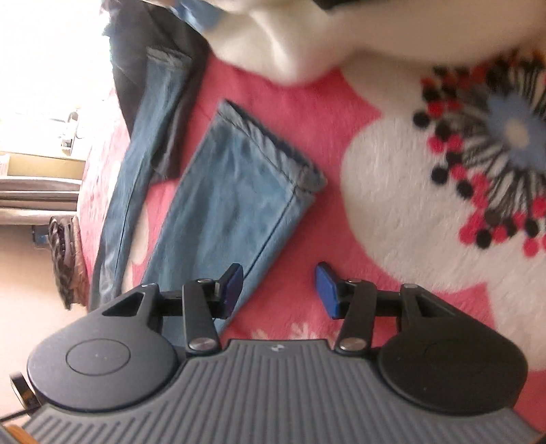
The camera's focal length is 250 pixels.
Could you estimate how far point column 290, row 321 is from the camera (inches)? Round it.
6 inches.
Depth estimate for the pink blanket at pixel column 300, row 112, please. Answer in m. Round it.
0.15 meters.
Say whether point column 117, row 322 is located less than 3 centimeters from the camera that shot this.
No.
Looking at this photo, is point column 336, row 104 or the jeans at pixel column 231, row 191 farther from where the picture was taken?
The jeans at pixel column 231, row 191.
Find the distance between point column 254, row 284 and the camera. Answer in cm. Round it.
16 centimeters.
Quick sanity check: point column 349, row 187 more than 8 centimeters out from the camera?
Yes.
